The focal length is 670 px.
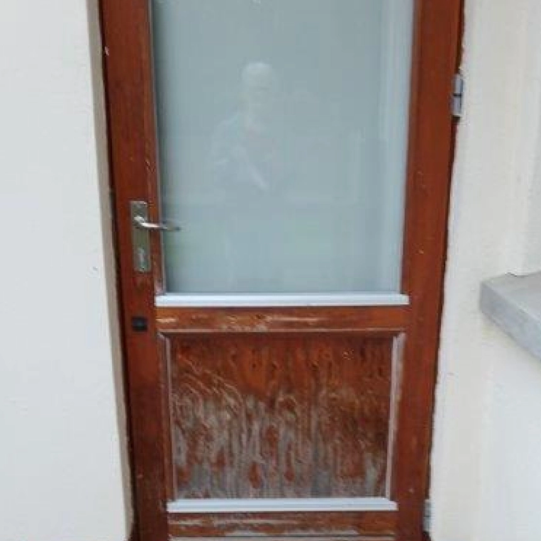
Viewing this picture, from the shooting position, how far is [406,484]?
208 cm

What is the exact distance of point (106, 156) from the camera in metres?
1.89

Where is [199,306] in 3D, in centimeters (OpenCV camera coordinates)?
(-21, 11, 197)

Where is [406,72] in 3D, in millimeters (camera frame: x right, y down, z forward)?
(377, -550, 1889)

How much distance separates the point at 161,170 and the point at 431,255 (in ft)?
2.68

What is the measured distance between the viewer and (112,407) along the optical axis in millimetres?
1950

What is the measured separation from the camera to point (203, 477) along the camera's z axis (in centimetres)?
211

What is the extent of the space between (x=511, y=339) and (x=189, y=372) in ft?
3.09

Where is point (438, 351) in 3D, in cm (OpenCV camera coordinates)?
(51, 25, 199)

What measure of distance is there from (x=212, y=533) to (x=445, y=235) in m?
1.20

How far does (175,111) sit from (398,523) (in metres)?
1.46

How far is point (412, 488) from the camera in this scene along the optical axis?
2.09 metres

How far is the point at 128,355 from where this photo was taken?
6.59ft

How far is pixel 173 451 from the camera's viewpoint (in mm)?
2092

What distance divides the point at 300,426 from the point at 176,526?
0.53 metres

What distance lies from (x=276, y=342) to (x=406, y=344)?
392 millimetres

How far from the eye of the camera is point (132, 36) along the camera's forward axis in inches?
72.8

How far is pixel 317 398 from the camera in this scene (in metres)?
2.05
